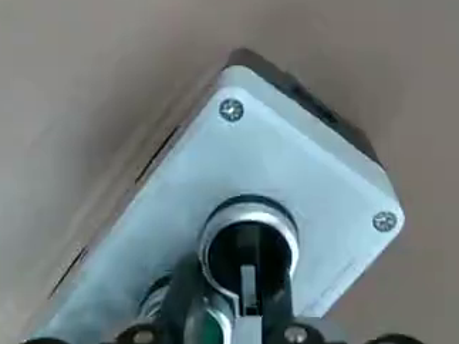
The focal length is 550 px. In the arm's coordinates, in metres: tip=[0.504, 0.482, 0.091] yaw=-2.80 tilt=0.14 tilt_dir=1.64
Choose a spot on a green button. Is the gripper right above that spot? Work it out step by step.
Green button: pixel (212, 334)
Going straight down, the gripper lands at: (234, 284)
Offset right in the picture ~ -0.006 m
Offset up in the picture ~ -0.017 m
Picture right, in the arm's axes = (cos(yaw), sin(yaw)) = (cos(-2.80), sin(-2.80)) = (-0.942, -0.335)
Picture up, in the arm's axes = (-sin(yaw), cos(yaw)) = (0.335, -0.942)
Move = offset right * picture right + offset up * picture up = -0.006 * (-0.942, -0.335) + (-0.017) * (0.335, -0.942) = (0.000, 0.018) m
Target = tip + move = (0.504, 0.482) + (0.000, 0.018) = (0.504, 0.500) m
Distance to move = sqrt(0.000**2 + 0.018**2) = 0.018 m
Lined up (within 0.02 m)? 0.018 < 0.02, so yes
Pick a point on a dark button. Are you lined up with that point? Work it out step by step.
Dark button: pixel (249, 229)
Going straight down, the gripper lands at: (234, 284)
Offset right in the picture ~ 0.004 m
Offset up in the picture ~ 0.014 m
Picture right, in the arm's axes = (cos(yaw), sin(yaw)) = (cos(-2.80), sin(-2.80)) = (-0.942, -0.335)
Picture up, in the arm's axes = (-sin(yaw), cos(yaw)) = (0.335, -0.942)
Move = offset right * picture right + offset up * picture up = 0.004 * (-0.942, -0.335) + 0.014 * (0.335, -0.942) = (0.001, -0.015) m
Target = tip + move = (0.504, 0.482) + (0.001, -0.015) = (0.505, 0.467) m
Distance to move = sqrt(0.001**2 + (-0.015)**2) = 0.015 m
Lined up (within 0.02 m)? 0.015 < 0.02, so yes
